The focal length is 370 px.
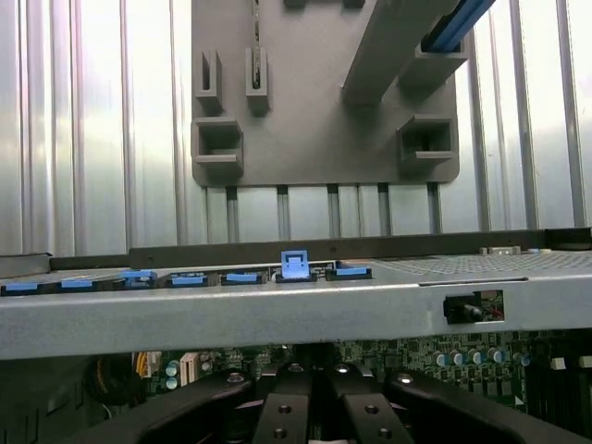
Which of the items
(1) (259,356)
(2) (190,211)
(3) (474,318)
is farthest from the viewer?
(2) (190,211)

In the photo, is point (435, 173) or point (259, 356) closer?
point (259, 356)

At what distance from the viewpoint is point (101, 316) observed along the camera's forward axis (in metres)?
0.112

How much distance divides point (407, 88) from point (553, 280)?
0.214 m

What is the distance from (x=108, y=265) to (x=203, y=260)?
0.243 ft

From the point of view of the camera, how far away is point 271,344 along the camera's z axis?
0.113 meters

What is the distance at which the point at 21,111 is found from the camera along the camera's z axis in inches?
11.02

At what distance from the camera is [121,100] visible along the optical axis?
11.22 inches

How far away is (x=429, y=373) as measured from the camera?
26.1cm

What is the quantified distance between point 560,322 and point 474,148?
210mm

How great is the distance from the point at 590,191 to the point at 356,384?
0.991ft

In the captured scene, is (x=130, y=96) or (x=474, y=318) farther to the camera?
(x=130, y=96)

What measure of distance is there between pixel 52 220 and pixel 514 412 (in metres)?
0.308

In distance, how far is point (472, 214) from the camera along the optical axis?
0.290 metres

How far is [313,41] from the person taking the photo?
289 millimetres

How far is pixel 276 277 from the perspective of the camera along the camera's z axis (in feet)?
0.461

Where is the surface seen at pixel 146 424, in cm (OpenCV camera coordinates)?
(-3.3, 4.4, 8.0)

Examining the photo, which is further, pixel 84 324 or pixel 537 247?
pixel 537 247

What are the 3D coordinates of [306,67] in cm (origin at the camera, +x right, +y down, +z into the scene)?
(0.9, -12.6, 28.8)

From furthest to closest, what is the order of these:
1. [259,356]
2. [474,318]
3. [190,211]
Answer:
[190,211] > [259,356] > [474,318]

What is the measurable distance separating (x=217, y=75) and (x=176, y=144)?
6.2 cm

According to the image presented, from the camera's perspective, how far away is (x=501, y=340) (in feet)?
0.868

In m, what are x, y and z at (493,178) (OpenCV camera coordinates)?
(0.160, -0.039, 0.292)
